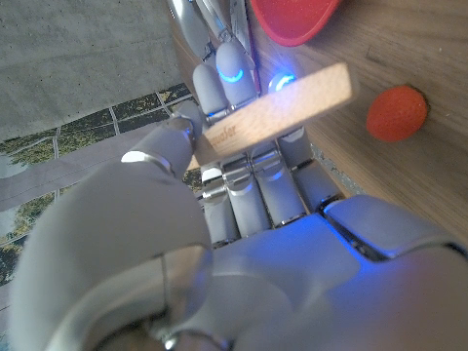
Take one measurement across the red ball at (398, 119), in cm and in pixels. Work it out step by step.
Physical size ≈ 3.8 cm
Edge pixels: (385, 92), (407, 136)
Apparent size = sqrt((407 - 385)^2 + (136 - 92)^2) = 49 px
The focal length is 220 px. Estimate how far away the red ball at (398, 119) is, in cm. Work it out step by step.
Depth = focal length * physical size / apparent size = 220 * 3.8 / 49 = 17.1 cm
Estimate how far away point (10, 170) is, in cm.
70.5
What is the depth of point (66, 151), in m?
0.74
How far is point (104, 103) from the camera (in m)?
0.92
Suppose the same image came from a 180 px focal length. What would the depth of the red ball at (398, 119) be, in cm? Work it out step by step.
Depth = focal length * physical size / apparent size = 180 * 3.8 / 49 = 14.0 cm
